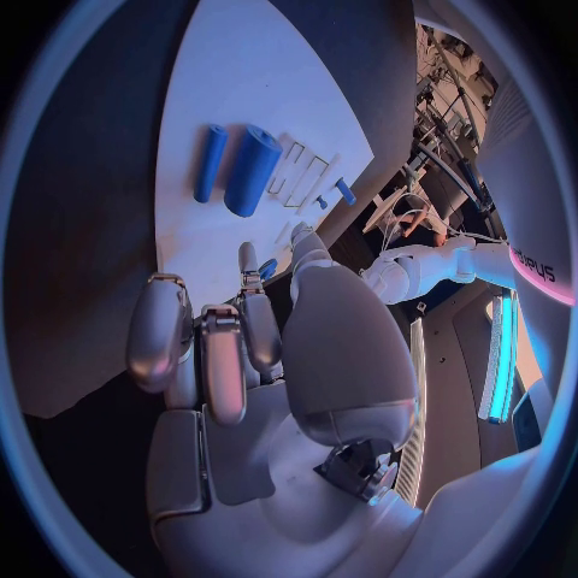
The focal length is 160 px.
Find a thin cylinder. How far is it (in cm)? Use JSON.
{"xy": [211, 163], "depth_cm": 9.5}
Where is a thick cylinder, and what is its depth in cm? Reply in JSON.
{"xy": [251, 169], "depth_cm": 11.2}
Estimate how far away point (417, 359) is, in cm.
200.3
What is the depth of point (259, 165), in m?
0.110
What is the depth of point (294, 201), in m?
0.208
